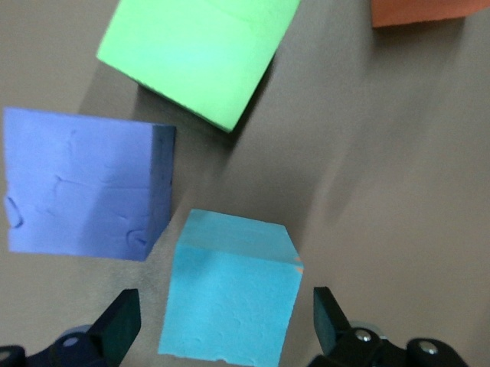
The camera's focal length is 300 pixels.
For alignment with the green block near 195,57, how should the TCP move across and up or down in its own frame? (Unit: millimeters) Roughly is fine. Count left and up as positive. (+9, +114)
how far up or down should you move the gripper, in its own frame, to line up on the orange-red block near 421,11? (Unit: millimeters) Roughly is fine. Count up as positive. +150
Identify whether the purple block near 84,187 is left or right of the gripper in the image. left
